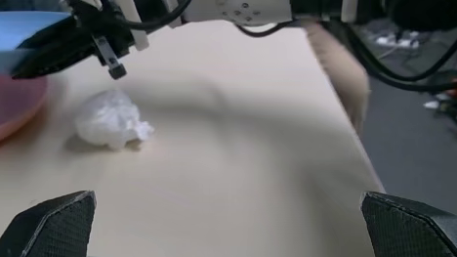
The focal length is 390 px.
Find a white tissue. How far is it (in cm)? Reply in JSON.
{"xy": [107, 119], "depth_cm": 34.0}
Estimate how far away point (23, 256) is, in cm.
6.5
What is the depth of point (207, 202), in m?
0.29
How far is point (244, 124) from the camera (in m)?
0.36
